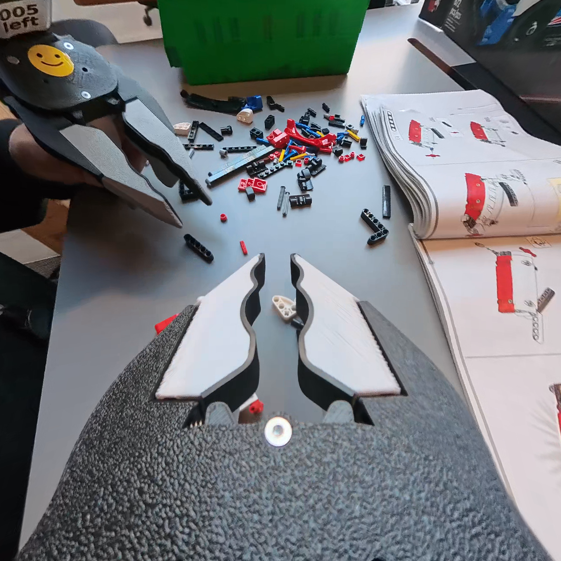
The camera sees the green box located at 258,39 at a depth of 33.9 cm.
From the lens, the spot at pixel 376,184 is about 28.3 cm away.
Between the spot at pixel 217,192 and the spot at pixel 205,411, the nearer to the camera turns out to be the spot at pixel 205,411.
